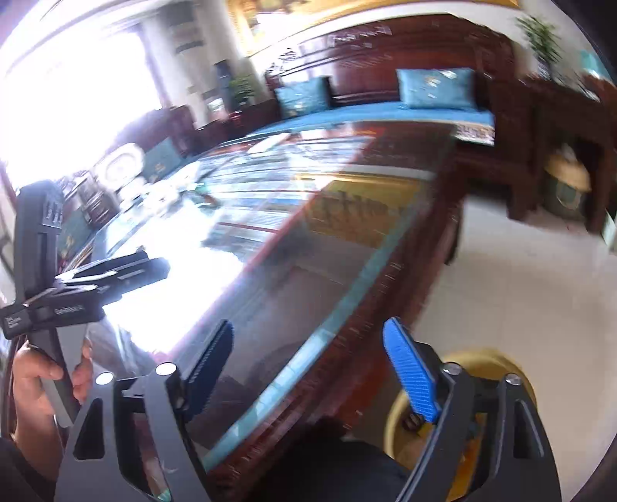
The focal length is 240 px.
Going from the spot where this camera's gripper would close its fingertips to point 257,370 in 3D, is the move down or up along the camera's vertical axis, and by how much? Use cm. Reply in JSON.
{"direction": "down", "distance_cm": 5.2}

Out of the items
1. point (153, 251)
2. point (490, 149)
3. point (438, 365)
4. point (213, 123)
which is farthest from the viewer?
point (213, 123)

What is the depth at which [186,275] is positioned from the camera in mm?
302

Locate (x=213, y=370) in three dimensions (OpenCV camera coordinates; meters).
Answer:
(-0.040, 0.048, 0.088)

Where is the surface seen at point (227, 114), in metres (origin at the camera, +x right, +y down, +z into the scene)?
(-0.764, -1.384, 1.871)

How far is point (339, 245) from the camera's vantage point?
0.839 feet

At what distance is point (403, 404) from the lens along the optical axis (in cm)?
31.2

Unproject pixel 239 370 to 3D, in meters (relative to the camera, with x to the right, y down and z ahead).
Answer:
(-0.056, 0.092, 0.176)

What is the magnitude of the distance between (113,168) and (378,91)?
172.6cm

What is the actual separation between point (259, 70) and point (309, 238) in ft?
8.089

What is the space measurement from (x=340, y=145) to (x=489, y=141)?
0.747m

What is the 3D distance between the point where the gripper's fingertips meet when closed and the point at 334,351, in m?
0.063

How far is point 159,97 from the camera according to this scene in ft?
5.460

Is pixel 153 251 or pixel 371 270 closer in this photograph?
pixel 371 270

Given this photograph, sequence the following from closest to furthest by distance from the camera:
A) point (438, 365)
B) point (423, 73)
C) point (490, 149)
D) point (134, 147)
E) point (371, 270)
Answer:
point (438, 365)
point (371, 270)
point (490, 149)
point (134, 147)
point (423, 73)

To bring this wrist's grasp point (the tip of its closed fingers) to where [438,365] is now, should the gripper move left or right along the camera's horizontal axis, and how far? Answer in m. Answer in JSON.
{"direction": "right", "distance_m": 0.049}

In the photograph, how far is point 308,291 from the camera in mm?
219

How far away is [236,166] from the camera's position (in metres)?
0.669

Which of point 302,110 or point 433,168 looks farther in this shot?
point 302,110

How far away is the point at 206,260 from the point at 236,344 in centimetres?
15.7

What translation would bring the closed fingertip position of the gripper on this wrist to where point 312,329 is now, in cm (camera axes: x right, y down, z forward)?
(0.3, 2.1, 5.9)

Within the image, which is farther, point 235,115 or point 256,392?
point 235,115

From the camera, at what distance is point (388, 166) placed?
374mm

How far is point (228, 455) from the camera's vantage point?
120mm

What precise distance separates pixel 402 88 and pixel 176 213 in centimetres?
148.3

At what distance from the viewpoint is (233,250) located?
0.309m

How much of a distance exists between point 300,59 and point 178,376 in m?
2.243
